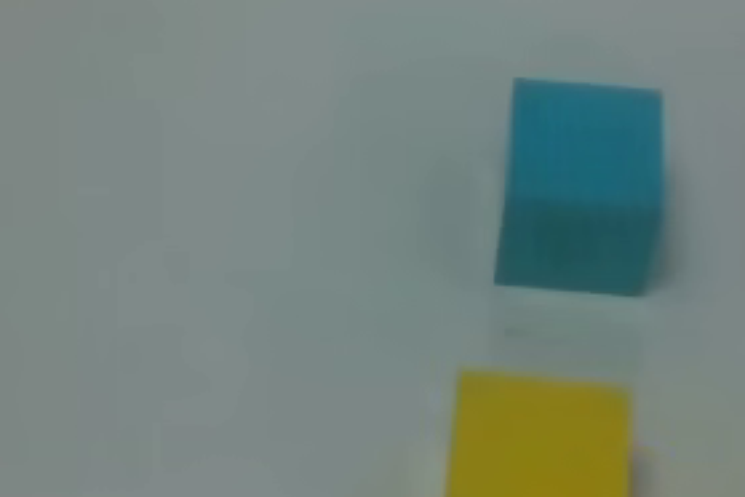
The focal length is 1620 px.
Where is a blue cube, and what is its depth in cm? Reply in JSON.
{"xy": [580, 183], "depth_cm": 40.6}
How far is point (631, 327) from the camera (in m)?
0.421
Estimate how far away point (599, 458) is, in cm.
35.8
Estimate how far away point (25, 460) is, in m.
0.395
